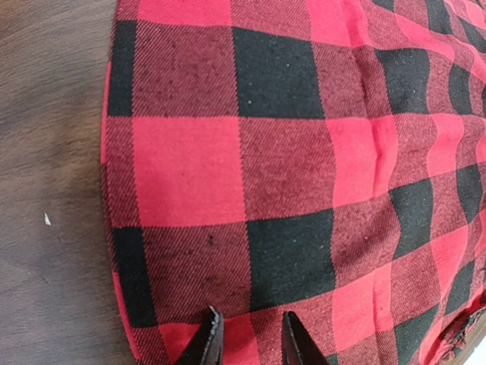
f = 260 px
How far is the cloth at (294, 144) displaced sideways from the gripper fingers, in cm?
right: 1.7 cm
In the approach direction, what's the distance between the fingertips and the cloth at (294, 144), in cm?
3.7 cm
